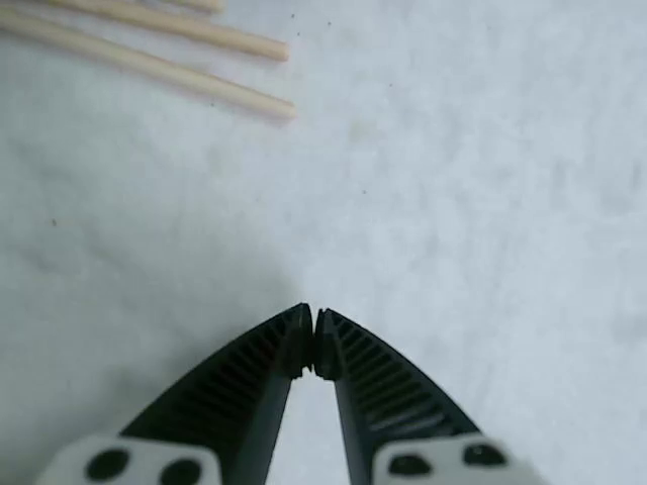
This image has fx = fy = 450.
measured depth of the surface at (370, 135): 17.3 cm.
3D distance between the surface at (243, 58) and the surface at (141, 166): 5.2 cm.
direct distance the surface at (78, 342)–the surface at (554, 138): 19.1 cm.
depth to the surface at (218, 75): 16.0 cm.
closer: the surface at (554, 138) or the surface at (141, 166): The surface at (141, 166).
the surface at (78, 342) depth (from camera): 14.1 cm.
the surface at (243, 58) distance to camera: 16.2 cm.
